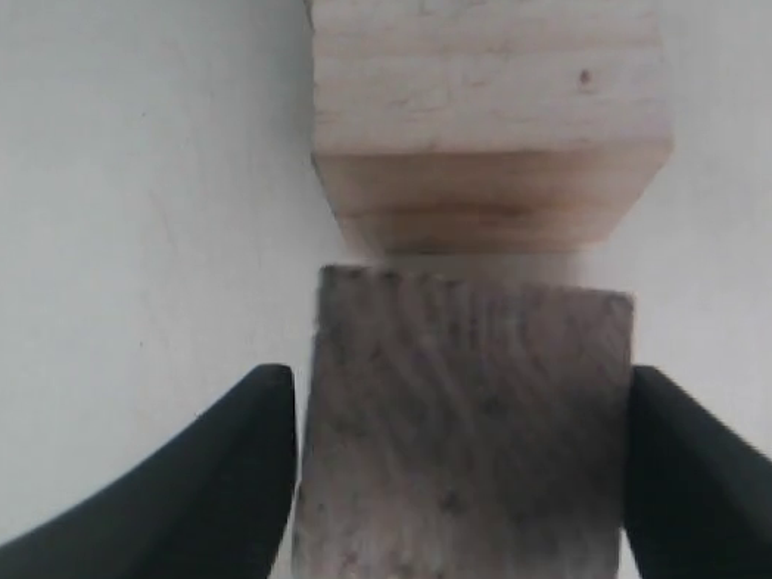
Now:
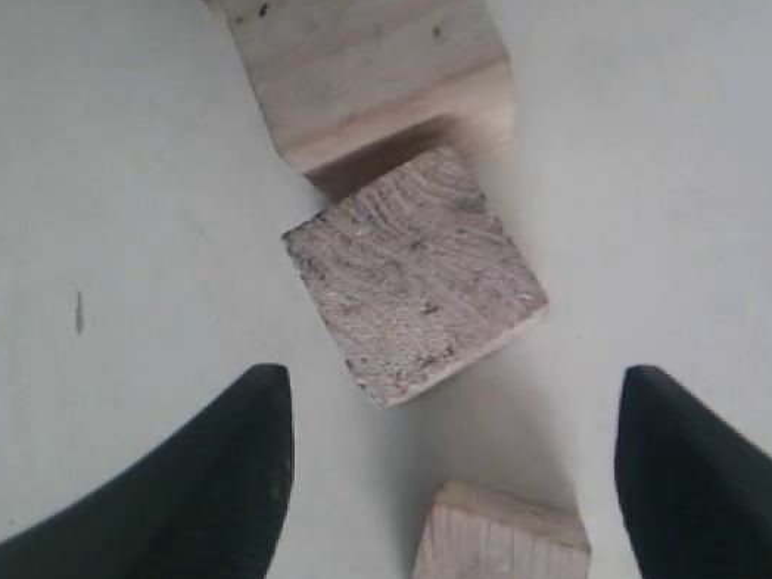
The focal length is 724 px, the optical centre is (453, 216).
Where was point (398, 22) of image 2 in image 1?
[538, 47]
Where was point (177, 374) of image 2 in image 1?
[60, 395]
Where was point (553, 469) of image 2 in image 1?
out of view
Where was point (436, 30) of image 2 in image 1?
[586, 75]
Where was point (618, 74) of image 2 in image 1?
[750, 220]
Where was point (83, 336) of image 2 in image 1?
out of view
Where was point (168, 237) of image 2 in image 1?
[125, 215]
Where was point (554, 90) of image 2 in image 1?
[666, 211]
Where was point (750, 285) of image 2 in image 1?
out of view
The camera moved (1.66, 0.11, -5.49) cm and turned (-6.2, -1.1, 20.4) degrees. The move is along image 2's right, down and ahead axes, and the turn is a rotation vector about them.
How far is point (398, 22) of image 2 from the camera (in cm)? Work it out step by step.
In image 1: (538, 47)
Lens distortion: small
Corrected for the turn = (538, 47) rotated by (6.2, 1.1, -20.4) degrees = (474, -59)
Shift in y = -59 - 22 = -81 px
Pixels from centre = -59 - 216 = -275 px
Depth = (focal length × move down - pixels from centre × move ahead) / shift = (724 × 0.11 - (-275) × (-5.49)) / (-81) = (79.64 - 1509.75) / (-81) = -1430.11 / (-81) = 17.7 cm
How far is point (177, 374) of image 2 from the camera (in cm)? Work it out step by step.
In image 1: (60, 395)
Lens distortion: small
Corrected for the turn = (60, 395) rotated by (6.2, 1.1, -20.4) degrees = (159, 431)
Shift in y = 431 - 374 = 57 px
Pixels from centre = 431 - 216 = 215 px
Depth = (focal length × move down - pixels from centre × move ahead) / shift = (724 × 0.11 - 215 × (-5.49)) / 57 = (79.64 - (-1180.35)) / 57 = 1259.99 / 57 = 22.1 cm
